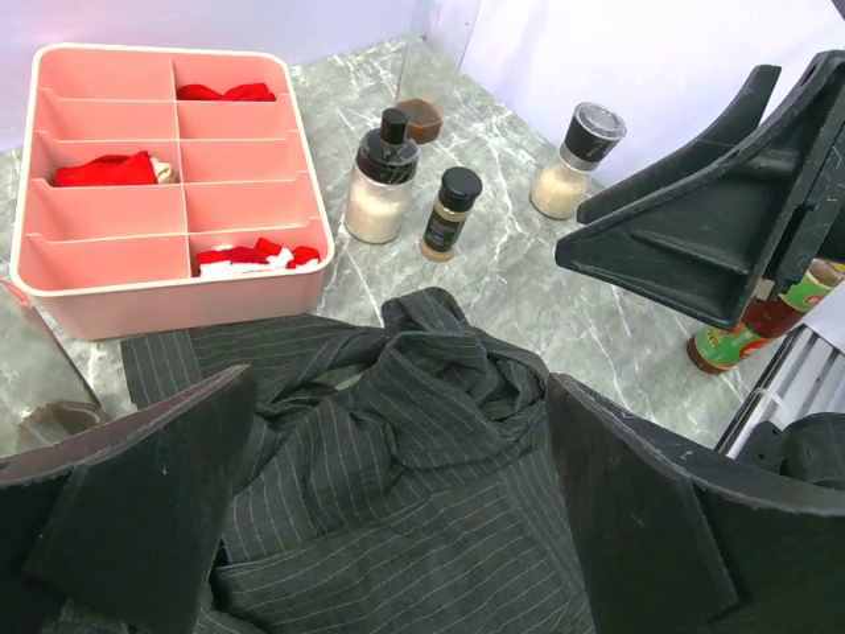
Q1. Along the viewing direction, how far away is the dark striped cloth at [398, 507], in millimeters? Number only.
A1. 401

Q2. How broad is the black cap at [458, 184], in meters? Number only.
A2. 0.039

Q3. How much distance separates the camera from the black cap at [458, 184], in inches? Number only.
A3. 19.6

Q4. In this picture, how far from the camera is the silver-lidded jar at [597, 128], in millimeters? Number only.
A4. 558

